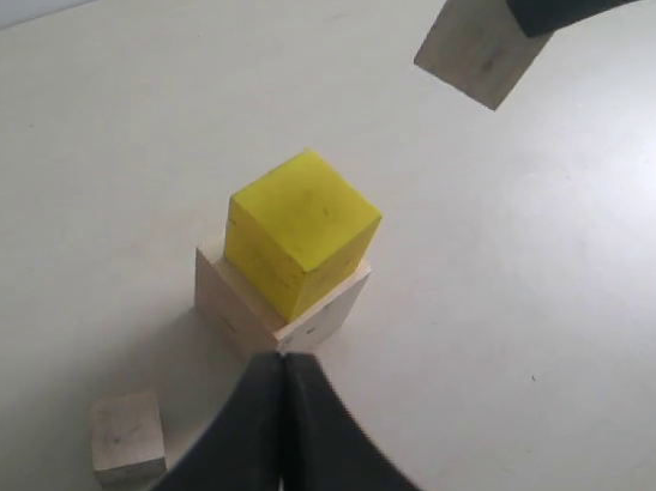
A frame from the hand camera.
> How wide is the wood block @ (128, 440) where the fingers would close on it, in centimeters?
Roughly 3.8 cm
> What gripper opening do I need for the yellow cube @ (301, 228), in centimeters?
Roughly 8.1 cm
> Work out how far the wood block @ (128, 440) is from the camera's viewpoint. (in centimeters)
Roughly 33.6 cm
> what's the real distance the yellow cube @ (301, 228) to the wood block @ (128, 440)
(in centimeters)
Roughly 15.7 cm
